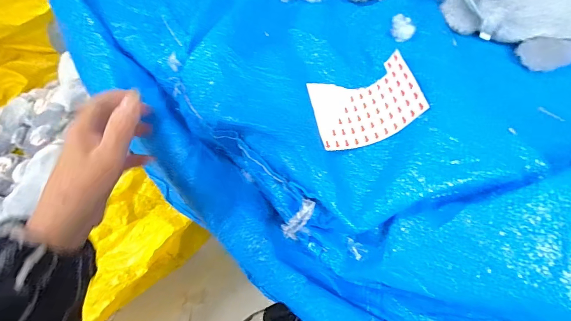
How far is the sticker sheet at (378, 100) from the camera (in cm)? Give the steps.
Edge pixels: (316, 122), (418, 83)
Actual size ≈ 9.9 cm
Size in pixels = √((418 − 316)² + (122 − 83)²) = 109 px
Focal length ≈ 330 px
Depth = focal length × actual size ÷ size in pixels = 330 × 9.9 ÷ 109 = 30.0 cm
